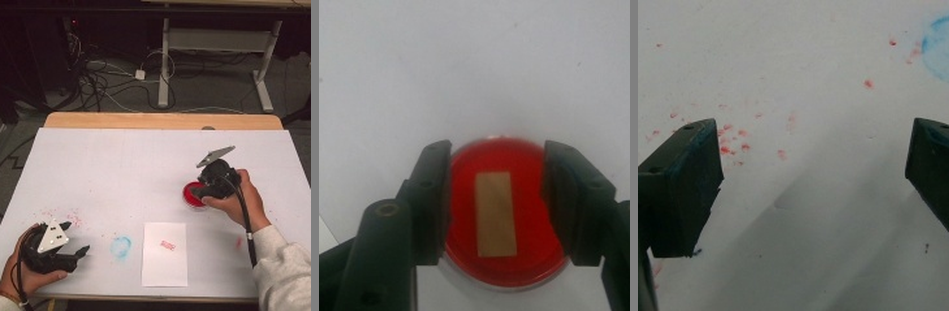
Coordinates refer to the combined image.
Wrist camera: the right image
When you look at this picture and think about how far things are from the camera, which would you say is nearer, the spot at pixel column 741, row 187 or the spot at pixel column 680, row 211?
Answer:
the spot at pixel column 680, row 211
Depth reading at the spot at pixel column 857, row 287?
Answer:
0.100 m
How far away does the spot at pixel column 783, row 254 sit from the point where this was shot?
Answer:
0.110 m
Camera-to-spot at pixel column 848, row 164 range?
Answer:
0.122 m
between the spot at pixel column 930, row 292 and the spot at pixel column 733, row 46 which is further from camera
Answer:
the spot at pixel column 733, row 46
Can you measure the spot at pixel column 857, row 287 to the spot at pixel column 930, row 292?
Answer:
0.025 m
